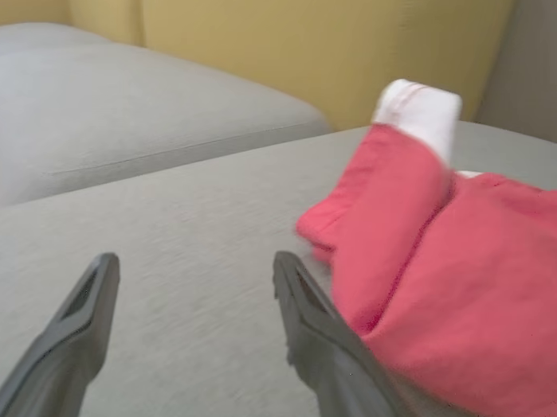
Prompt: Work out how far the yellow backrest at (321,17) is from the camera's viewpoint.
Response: 30.4 in

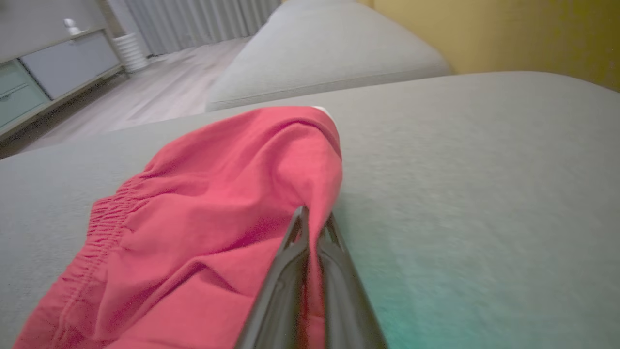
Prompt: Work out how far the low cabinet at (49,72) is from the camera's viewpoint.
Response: 65.5 in

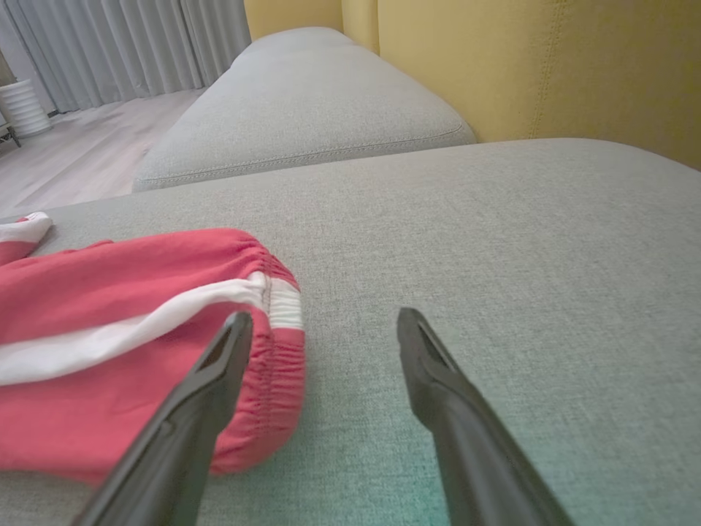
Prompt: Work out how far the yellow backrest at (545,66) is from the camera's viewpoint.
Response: 18.6 in

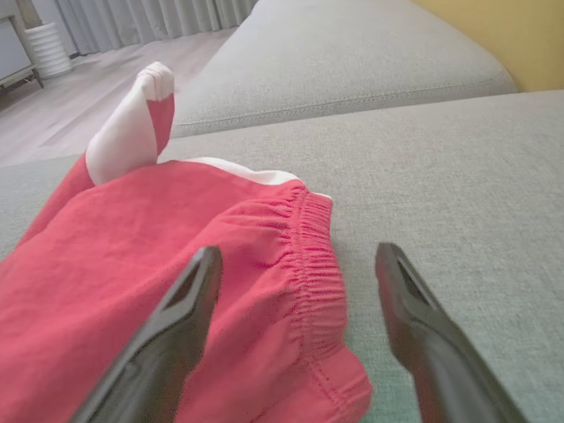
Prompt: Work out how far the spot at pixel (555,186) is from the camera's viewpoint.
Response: 9.0 in

